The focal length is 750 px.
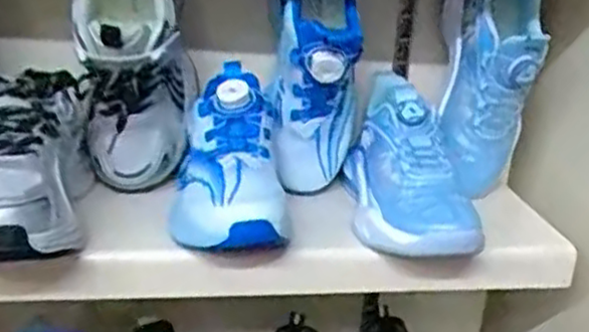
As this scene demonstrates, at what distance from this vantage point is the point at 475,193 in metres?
0.77

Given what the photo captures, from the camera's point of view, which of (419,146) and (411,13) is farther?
(411,13)

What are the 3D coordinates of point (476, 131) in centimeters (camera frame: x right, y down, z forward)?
(18.0, -3.4, 72.7)

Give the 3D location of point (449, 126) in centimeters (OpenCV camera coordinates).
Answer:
(15.3, -3.9, 72.8)

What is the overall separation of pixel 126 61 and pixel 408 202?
261 mm

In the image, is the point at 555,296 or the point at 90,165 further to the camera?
the point at 555,296

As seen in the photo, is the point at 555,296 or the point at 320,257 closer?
the point at 320,257

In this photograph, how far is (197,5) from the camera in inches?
27.99

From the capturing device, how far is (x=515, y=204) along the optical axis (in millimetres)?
813

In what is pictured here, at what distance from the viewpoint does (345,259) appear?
627mm

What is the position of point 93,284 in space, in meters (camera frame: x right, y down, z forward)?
(-0.157, 0.093, 0.603)

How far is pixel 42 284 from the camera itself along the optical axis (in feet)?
1.92

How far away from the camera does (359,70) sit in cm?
77.2

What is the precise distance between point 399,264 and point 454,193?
0.08 meters

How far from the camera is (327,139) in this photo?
71.3 cm

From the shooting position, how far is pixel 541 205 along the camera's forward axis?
827mm

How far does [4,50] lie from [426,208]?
0.41m

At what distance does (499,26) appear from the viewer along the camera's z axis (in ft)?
2.33

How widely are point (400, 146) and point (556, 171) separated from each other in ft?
0.76

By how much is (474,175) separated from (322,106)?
0.19 m

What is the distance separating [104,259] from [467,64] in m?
0.38

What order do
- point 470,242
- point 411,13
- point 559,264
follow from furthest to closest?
point 411,13
point 559,264
point 470,242

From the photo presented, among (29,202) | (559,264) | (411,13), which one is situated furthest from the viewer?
(411,13)
